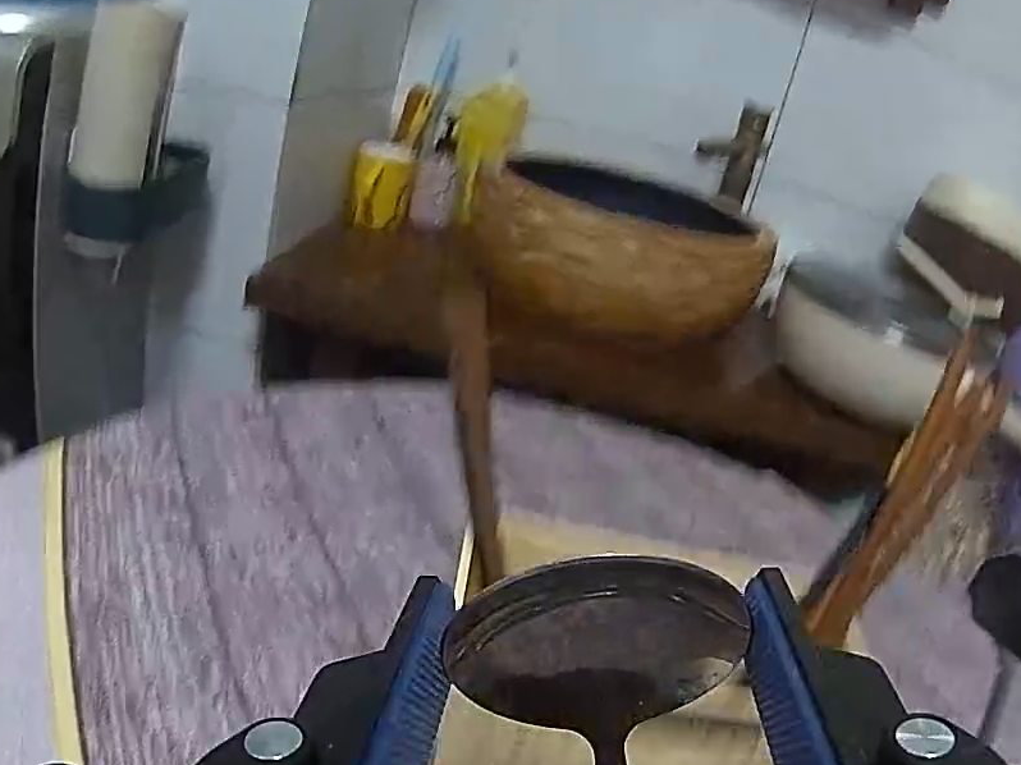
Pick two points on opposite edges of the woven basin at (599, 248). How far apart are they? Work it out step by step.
Actual size ≈ 33.6 cm
Opposite edges: (473, 216), (758, 291)
Apparent size = √((758 - 473)² + (291 - 216)²) = 295 px
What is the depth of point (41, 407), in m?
0.67
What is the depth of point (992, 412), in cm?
25.8
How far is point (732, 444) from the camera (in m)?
0.88
